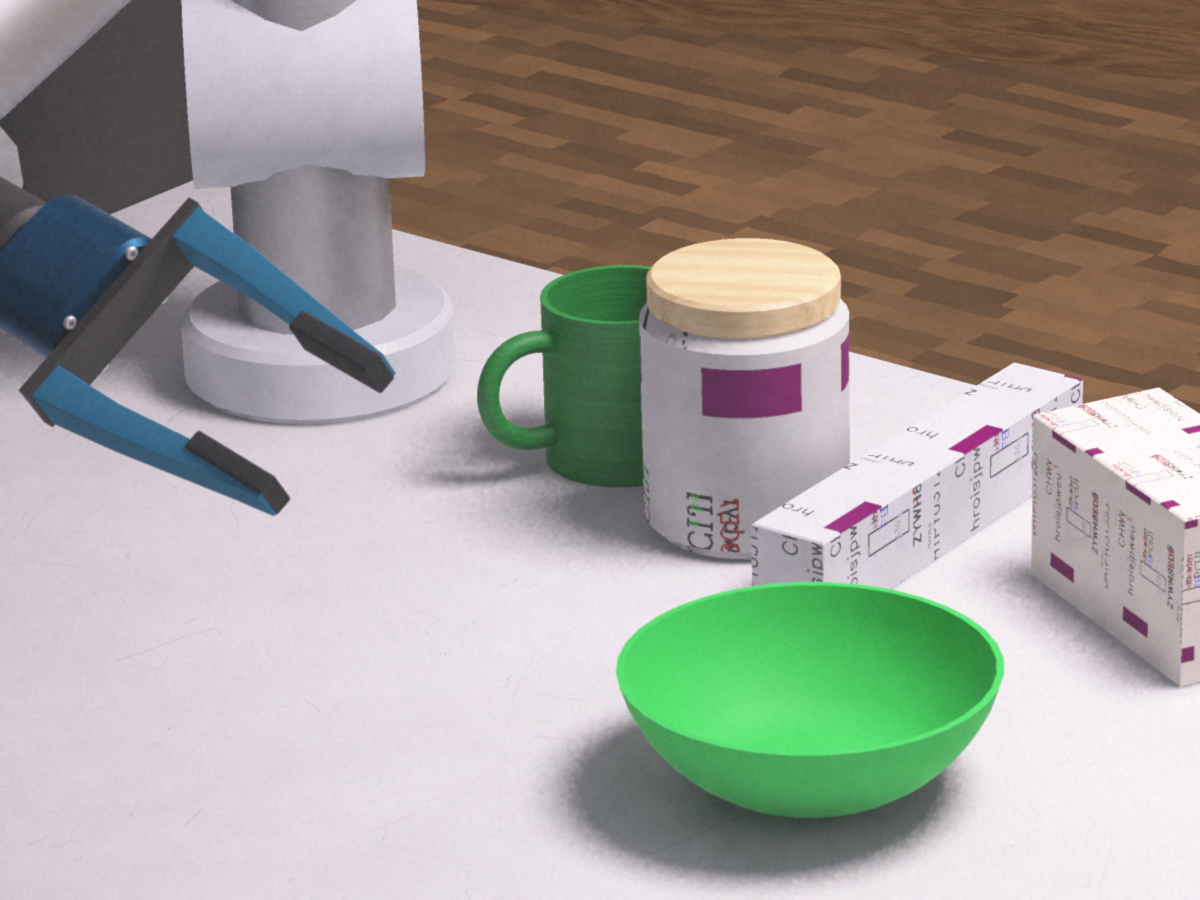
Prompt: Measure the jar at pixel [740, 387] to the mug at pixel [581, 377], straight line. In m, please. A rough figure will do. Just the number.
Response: 0.1

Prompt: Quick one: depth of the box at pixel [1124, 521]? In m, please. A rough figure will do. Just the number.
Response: 1.8

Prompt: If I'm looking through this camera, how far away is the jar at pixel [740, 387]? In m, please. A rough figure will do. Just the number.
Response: 1.8

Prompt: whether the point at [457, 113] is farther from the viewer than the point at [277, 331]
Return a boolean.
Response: true

